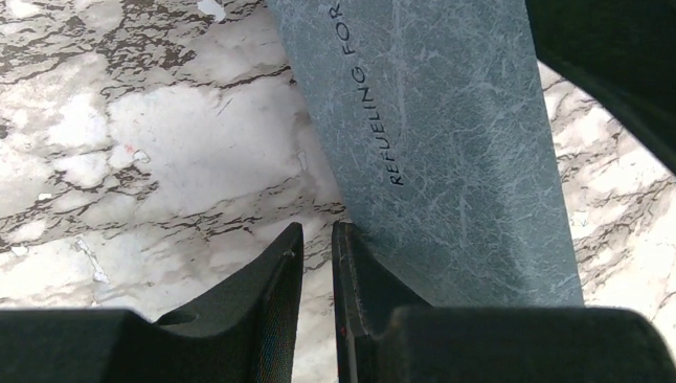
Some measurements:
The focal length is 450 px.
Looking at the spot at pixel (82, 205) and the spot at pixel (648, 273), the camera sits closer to the spot at pixel (82, 205).
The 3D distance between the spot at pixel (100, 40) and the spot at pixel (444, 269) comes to 4.5 inches.
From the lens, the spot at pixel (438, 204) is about 4.1 inches away.
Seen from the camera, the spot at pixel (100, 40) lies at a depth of 5.0 inches.
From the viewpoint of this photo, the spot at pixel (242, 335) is 2.5 inches away.
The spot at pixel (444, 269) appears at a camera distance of 4.5 inches.
